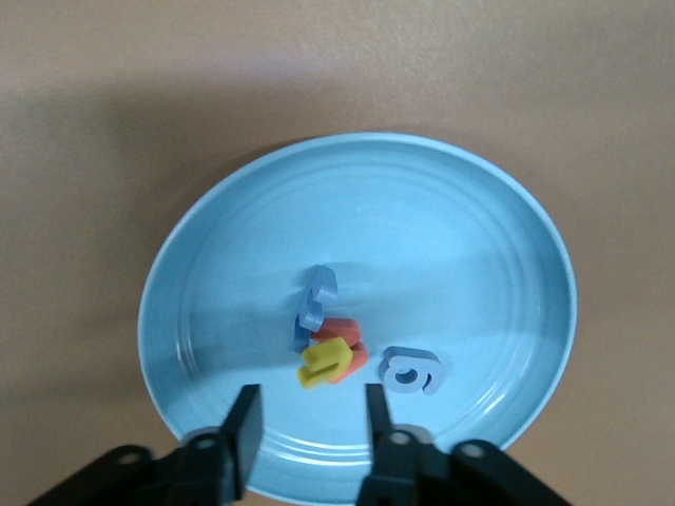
<question>distance from camera to point (126,225)?</question>
<answer>0.178 m</answer>
<question>Let me check the distance from point (601,272) to point (319,322).</question>
<answer>0.148 m</answer>
<question>Is it point (399,201) or point (601,272) that's farther from the camera?</question>
<answer>point (601,272)</answer>
<question>Depth of point (319,322) from the viewer?</question>
<answer>0.178 m</answer>
<question>Need depth of point (515,293) from the camera.</question>
<answer>0.198 m</answer>
<question>Depth of point (620,137) from the viewer?</question>
<answer>0.182 m</answer>
<question>Tell me the distance from the camera to point (238,426).</question>
<answer>0.127 m</answer>
